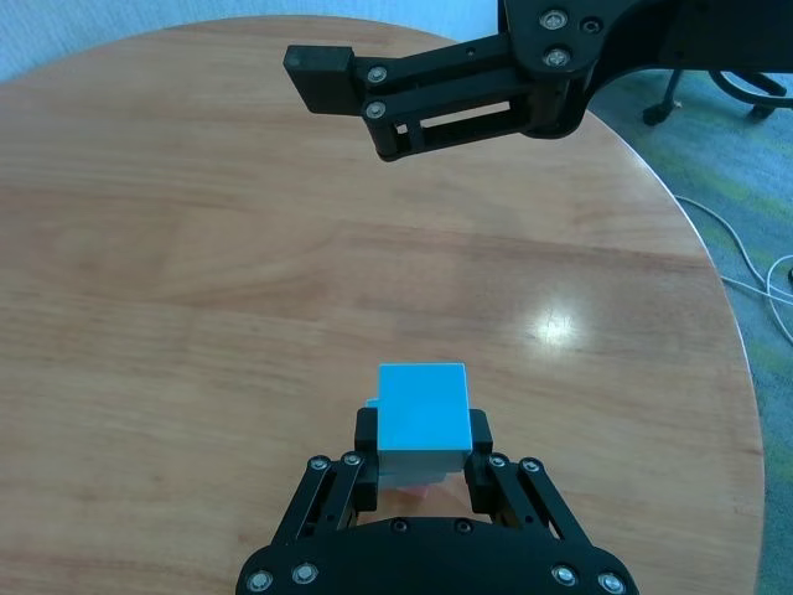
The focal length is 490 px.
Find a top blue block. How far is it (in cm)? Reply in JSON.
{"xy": [423, 397], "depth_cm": 16.2}
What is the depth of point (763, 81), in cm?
146.6
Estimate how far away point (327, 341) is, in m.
0.276
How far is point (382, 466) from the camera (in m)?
0.163
